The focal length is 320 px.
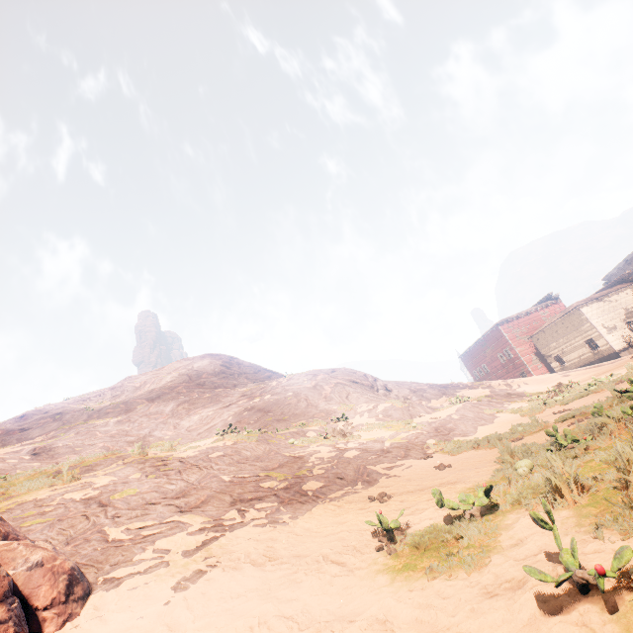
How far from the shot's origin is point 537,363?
47.2 m

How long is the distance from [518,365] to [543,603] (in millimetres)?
55561

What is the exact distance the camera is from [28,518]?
6398 mm

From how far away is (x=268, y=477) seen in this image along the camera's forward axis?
897 centimetres

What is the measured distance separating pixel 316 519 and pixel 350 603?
135 inches

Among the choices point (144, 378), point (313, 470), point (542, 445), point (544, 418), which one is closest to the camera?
point (542, 445)

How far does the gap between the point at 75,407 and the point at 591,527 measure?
35884mm

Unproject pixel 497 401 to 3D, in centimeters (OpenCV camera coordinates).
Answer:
(1274, 594, 2222)

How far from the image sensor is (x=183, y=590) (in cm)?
425

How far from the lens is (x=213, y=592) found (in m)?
4.05

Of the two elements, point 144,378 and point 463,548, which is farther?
point 144,378

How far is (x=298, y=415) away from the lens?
19812mm

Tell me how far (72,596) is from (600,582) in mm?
5716

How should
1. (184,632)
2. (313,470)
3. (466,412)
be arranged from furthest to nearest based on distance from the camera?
(466,412), (313,470), (184,632)

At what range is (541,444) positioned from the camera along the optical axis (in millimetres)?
6848

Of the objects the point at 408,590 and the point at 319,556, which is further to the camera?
the point at 319,556

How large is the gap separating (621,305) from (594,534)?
1964 inches

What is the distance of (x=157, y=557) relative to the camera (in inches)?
207

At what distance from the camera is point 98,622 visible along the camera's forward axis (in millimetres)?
3820

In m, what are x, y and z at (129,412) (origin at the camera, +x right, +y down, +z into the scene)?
(-14.82, 7.63, 25.03)

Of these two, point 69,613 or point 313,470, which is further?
point 313,470

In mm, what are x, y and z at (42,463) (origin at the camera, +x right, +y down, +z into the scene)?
(-13970, 7476, 16109)

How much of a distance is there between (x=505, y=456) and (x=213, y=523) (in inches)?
234
